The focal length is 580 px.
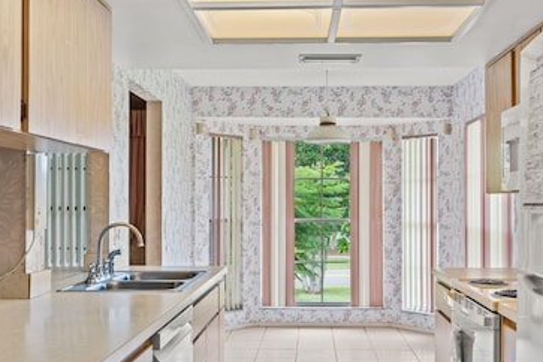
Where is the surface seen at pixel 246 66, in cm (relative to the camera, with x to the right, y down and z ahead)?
(-16, -75, 390)

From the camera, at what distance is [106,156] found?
3.72m

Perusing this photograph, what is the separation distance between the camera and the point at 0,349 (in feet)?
5.14

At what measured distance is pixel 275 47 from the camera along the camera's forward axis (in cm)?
339

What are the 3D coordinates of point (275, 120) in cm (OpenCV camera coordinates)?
(6, -66, 647)

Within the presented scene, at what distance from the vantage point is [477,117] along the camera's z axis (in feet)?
17.3

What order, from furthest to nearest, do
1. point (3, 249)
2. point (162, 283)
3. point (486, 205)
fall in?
point (486, 205) > point (162, 283) > point (3, 249)

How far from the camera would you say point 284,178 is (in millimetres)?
6791

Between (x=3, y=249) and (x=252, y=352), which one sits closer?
(x=3, y=249)

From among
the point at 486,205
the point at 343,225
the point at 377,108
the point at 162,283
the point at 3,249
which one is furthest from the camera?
the point at 343,225

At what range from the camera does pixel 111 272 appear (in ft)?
10.2

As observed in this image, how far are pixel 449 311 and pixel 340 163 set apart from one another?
4.27 m

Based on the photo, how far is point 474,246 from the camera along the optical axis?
17.4ft

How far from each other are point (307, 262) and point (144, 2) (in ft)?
16.3

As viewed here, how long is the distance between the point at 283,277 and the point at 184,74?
2573mm

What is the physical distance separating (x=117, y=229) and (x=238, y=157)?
111 inches

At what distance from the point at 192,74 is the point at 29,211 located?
11.0 ft

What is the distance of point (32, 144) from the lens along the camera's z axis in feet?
7.71

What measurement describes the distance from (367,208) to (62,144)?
4.67 m

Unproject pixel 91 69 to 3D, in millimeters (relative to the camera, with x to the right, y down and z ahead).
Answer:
(-769, -476, 2578)

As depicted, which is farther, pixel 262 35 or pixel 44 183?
pixel 262 35

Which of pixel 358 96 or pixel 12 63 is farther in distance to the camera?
pixel 358 96

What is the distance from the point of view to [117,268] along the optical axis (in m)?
3.60
